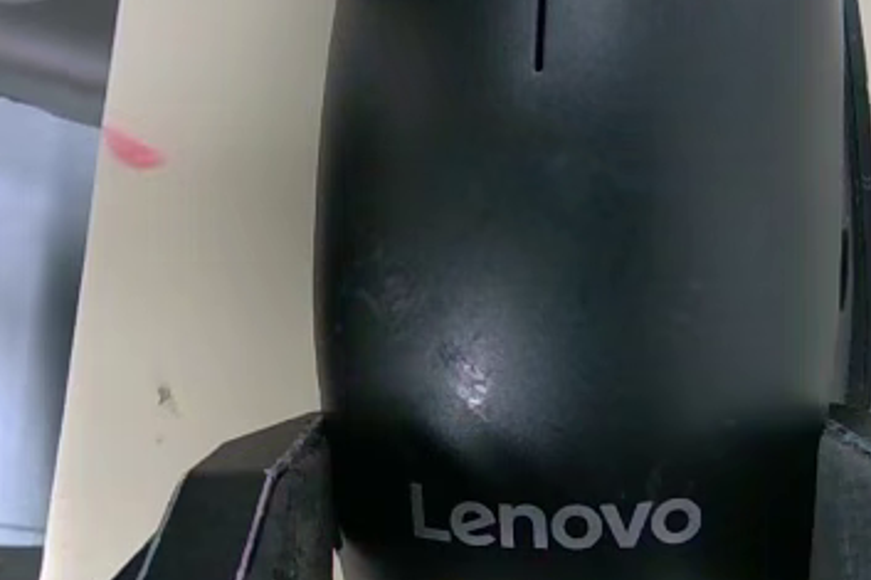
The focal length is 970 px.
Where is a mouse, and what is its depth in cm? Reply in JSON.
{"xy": [581, 183], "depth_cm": 8.6}
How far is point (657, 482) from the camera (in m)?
0.085
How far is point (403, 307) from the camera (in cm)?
9.0
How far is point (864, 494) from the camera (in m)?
0.079
